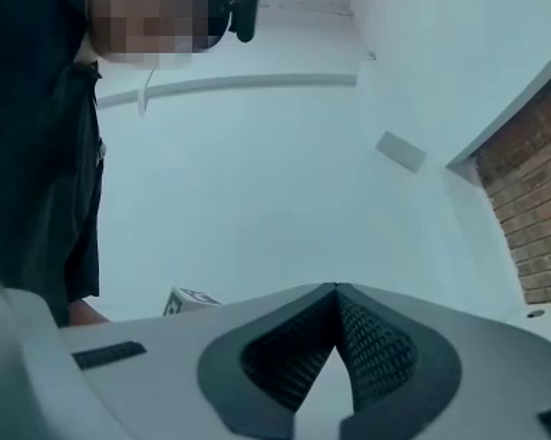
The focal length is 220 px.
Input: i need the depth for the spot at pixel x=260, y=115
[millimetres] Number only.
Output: 1007
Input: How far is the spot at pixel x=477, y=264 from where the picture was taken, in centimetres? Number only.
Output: 56.6
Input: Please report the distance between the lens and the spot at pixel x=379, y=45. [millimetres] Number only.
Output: 935
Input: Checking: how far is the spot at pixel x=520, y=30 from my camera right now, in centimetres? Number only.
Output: 19.2
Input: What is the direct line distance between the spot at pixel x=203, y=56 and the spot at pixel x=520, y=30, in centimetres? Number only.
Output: 151.9
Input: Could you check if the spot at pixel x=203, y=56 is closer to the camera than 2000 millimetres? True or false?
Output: true
